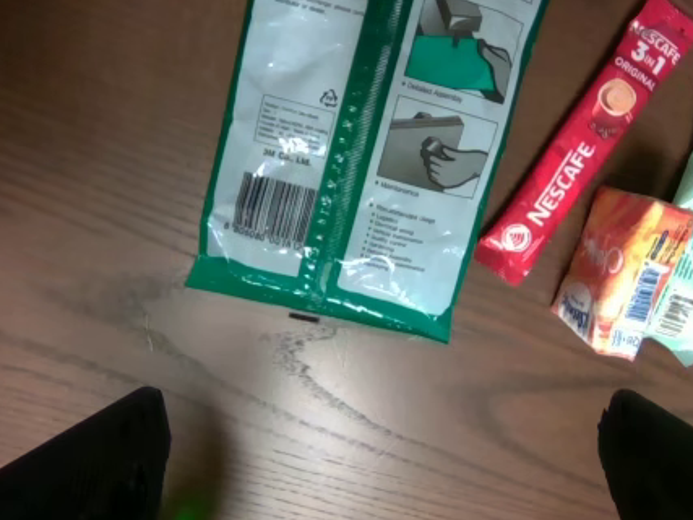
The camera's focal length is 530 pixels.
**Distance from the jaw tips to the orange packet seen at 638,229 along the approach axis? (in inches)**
5.4in from the fingertips.

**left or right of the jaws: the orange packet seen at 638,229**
Right, I think.

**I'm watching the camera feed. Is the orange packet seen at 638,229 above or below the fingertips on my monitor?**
The orange packet seen at 638,229 appears above the fingertips in the picture.

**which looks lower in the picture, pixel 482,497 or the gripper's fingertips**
Pixel 482,497 is lower in the picture.

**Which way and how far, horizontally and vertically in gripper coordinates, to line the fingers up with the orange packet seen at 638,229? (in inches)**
Go 4.5in to the right and 1.2in down.

